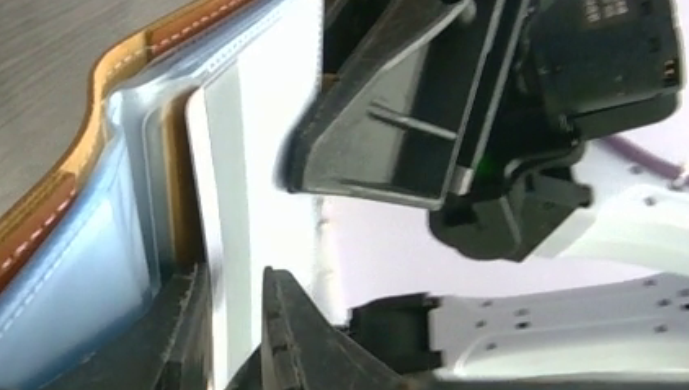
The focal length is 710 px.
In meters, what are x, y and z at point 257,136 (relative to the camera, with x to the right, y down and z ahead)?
(-0.019, -0.012, 0.148)

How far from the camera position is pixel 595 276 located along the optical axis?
867 mm

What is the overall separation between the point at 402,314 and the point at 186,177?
460 millimetres

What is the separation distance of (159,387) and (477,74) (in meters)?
0.17

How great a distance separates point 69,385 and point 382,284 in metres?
0.85

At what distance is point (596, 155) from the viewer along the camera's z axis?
0.38 metres

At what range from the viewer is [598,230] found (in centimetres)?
38.1

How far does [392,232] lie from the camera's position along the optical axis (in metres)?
0.89

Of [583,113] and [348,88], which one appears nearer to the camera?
[348,88]

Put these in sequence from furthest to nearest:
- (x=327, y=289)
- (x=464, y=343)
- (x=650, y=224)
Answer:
(x=327, y=289), (x=464, y=343), (x=650, y=224)

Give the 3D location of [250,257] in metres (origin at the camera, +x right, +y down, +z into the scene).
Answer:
(-0.022, 0.014, 0.159)

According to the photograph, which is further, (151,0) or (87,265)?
(151,0)

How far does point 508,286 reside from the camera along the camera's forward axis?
89.6 centimetres

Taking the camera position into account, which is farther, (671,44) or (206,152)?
(671,44)

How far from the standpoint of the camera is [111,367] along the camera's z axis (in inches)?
3.30

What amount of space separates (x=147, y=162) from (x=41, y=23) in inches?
8.66

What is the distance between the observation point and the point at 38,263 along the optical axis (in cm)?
8.7

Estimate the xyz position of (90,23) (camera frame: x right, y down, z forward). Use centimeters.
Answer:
(-12.9, -8.7, 34.2)

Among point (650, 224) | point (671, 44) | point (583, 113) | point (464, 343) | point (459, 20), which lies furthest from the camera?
point (464, 343)

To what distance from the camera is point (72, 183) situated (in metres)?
0.10

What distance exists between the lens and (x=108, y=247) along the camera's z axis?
10.4 cm

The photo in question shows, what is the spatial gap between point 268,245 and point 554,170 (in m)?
0.23

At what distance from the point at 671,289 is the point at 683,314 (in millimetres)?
19
